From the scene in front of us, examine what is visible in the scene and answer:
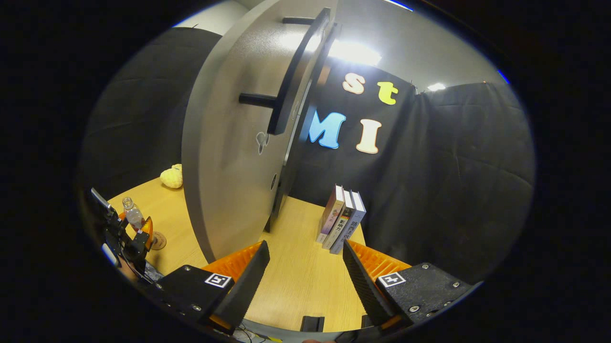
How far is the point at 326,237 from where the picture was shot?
52.8 centimetres

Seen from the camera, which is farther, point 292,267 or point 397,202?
point 397,202

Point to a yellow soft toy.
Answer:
(172, 177)

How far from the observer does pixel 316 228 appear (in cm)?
62.9

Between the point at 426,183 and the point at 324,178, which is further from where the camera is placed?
the point at 324,178

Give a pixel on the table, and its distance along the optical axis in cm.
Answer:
[296, 286], 33.0 cm

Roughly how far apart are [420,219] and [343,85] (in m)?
1.211

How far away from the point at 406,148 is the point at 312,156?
69.0 cm

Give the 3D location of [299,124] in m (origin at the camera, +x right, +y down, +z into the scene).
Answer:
(-0.017, -0.150, 0.376)

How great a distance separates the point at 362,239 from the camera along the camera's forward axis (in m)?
0.638

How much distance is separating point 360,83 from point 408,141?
2.219ft

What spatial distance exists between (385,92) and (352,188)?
39.37 inches

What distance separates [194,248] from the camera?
0.327m

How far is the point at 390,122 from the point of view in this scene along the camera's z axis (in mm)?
996

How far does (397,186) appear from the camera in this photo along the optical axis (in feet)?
2.834

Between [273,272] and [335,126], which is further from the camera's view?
[335,126]

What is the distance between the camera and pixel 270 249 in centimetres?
45.1

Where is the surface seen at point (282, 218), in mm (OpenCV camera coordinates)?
(-101, 214, 630)

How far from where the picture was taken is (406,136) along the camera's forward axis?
0.927 metres
